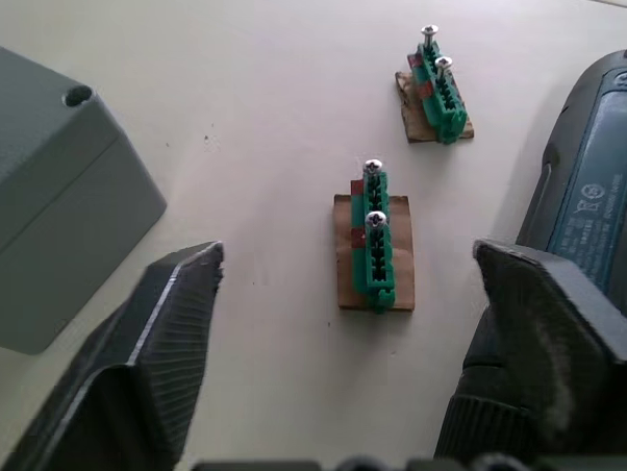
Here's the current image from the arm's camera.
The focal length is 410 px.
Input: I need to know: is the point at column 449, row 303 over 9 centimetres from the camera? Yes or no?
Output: yes
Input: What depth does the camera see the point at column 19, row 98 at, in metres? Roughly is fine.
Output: The depth is 0.11 metres.
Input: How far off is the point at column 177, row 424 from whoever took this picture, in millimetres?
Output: It's roughly 70 millimetres from the lens.
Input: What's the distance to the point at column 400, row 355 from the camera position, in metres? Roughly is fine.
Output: 0.13 metres, roughly.
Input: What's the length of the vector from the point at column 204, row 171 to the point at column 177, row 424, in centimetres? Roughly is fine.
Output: 12 centimetres or so.
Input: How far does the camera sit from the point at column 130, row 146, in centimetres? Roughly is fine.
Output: Close to 13 centimetres.
